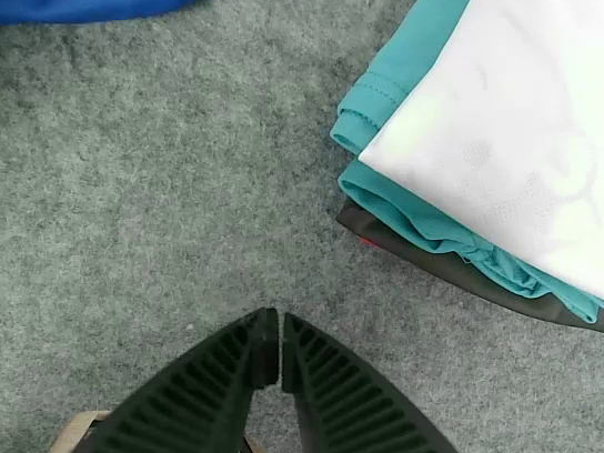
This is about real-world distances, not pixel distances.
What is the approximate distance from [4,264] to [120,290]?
5.1cm

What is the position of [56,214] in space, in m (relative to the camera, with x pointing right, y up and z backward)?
(-0.111, 0.005, -0.231)

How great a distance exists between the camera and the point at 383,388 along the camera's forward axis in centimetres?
9.8

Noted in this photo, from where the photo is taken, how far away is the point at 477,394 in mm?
263

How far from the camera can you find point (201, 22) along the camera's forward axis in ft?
0.762

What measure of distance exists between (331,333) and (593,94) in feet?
0.501

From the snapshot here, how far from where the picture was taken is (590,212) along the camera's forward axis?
0.583 ft

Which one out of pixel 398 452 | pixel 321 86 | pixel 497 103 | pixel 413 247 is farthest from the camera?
pixel 321 86

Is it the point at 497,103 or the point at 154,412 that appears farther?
the point at 497,103

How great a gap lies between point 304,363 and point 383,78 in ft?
0.414

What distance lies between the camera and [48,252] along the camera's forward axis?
0.231 metres

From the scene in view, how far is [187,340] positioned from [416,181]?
13.5 cm

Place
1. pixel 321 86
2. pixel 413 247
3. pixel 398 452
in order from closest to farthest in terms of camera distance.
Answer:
1. pixel 398 452
2. pixel 413 247
3. pixel 321 86

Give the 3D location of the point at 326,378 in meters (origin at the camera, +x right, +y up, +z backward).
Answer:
(0.005, -0.032, -0.106)

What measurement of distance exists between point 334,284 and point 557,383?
13.7 cm

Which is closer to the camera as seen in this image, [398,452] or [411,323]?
[398,452]

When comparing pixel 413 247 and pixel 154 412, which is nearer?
pixel 154 412

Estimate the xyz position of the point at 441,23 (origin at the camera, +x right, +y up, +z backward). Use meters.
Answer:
(0.054, 0.079, -0.197)

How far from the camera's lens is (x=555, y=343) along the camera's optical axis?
26.7 centimetres

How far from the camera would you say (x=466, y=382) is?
0.859 ft

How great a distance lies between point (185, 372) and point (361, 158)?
0.112 meters

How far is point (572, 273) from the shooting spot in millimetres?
182

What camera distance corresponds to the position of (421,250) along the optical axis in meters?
0.219
